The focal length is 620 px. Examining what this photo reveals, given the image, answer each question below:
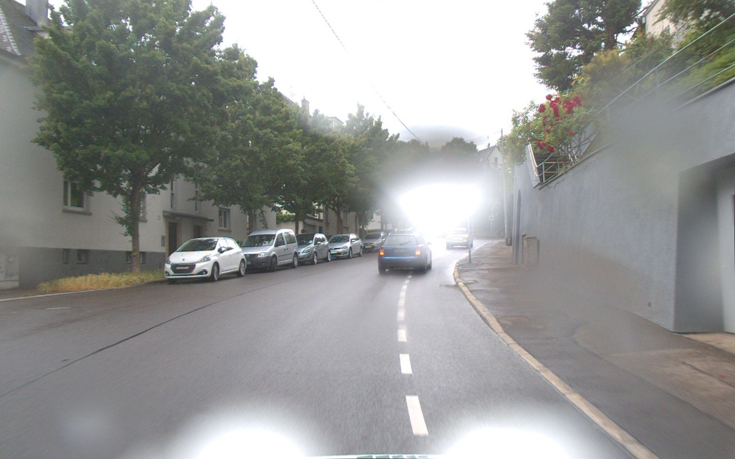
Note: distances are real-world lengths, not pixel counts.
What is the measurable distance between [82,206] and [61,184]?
1.77m

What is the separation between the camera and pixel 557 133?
1428 centimetres

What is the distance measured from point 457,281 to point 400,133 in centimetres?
4509

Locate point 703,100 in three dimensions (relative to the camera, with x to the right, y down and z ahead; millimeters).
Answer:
(4525, -1642, 8479)

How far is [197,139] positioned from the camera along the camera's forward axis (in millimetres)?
24307

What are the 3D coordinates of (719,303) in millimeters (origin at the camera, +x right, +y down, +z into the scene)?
(4923, 1052, 8782)

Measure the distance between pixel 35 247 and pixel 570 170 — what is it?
710 inches

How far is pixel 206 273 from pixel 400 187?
3773 cm

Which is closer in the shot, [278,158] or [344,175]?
[278,158]

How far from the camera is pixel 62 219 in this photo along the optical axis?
905 inches

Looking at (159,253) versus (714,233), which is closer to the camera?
(714,233)

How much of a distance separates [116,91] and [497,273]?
1300 centimetres

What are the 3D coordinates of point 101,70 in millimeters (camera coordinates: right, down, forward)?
(-8144, -4430, 18523)

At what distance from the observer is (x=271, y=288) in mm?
16168

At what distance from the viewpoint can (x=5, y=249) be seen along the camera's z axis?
20511mm

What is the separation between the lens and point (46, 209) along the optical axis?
22260 mm

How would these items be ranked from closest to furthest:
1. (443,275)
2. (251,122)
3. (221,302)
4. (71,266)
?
(221,302) < (443,275) < (71,266) < (251,122)

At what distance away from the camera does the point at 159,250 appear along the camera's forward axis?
1148 inches

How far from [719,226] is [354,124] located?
4644cm

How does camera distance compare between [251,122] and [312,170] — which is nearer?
[251,122]

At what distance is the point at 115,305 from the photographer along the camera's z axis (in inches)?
492

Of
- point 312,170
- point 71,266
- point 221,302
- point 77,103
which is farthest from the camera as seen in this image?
point 312,170

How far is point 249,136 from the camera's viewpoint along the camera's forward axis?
96.5 feet
